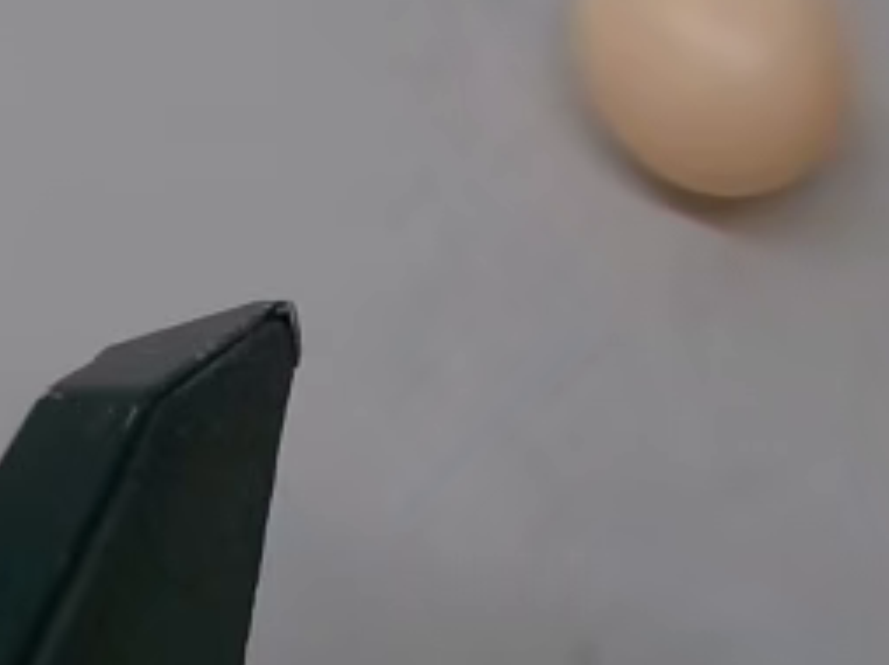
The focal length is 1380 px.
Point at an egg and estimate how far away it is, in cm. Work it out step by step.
Location: (708, 36)
Endpoints: (575, 54), (848, 54)
Span in the image = 848 - 575 = 273 px
Actual span: about 4.3 cm
Depth = focal length * actual span / span in the image = 1380 * 4.3 / 273 = 21.7 cm
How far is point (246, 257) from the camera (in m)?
0.216
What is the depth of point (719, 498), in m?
0.200
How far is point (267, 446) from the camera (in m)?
0.099
